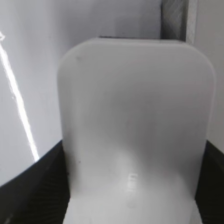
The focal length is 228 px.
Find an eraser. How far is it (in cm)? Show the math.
Position in the image: (133, 154)
Opposite edges: (62, 130), (207, 130)
Span in the image = 207 - 62 = 145 px
Physical span ≈ 6.1 cm
Depth = focal length * physical span / span in the image = 228 * 6.1 / 145 = 9.6 cm
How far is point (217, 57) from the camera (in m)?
0.142
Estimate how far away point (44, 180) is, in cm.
7.9
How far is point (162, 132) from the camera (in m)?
0.095
